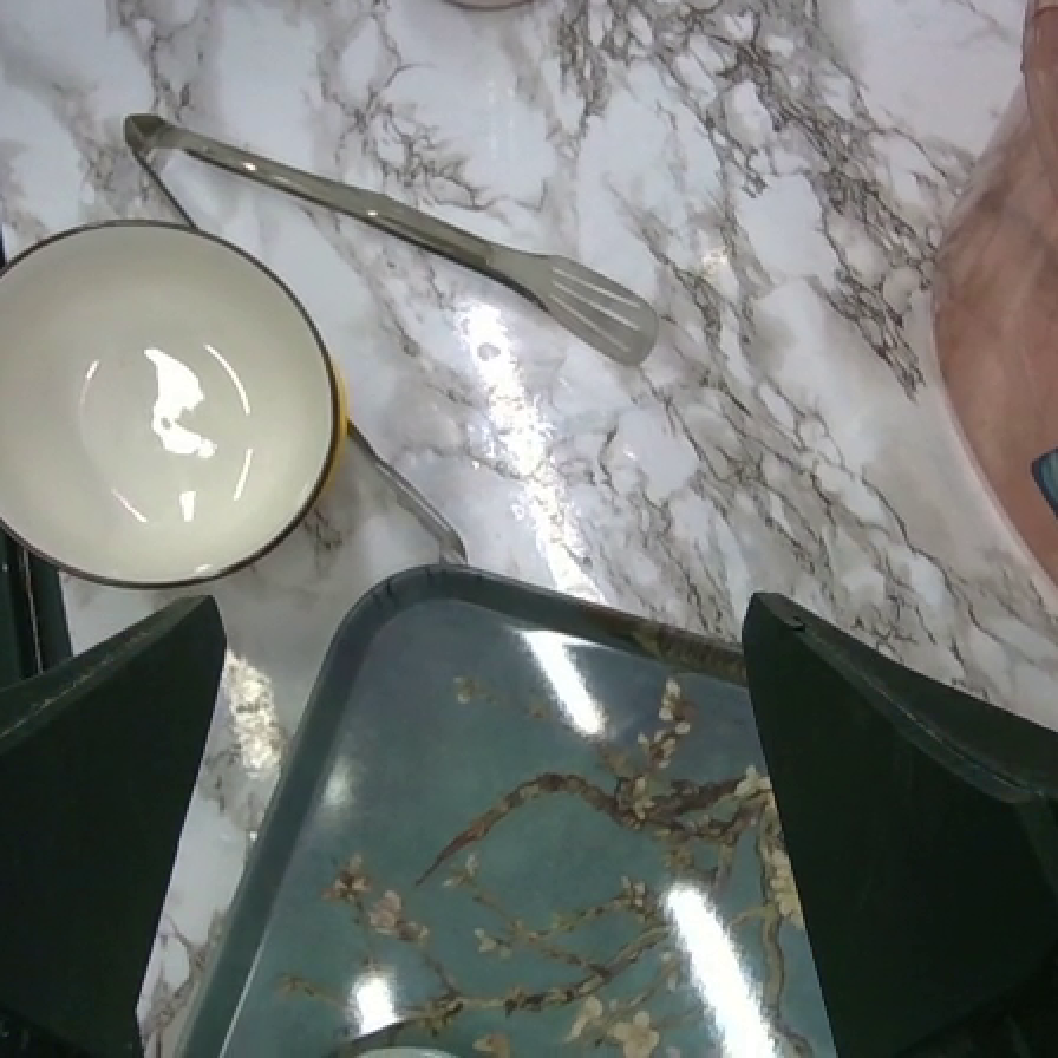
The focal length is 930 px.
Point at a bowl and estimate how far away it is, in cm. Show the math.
Location: (145, 409)
Opposite edges: (18, 542), (266, 270)
Apparent span = √((266 - 18)² + (542 - 270)²) = 368 px
Actual span ≈ 11.1 cm
Depth = focal length · actual span / apparent span = 930 · 11.1 / 368 = 28.1 cm
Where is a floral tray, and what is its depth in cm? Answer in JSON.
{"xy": [558, 870], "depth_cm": 34.4}
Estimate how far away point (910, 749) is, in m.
0.086
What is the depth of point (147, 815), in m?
0.119
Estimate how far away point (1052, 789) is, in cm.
7.1
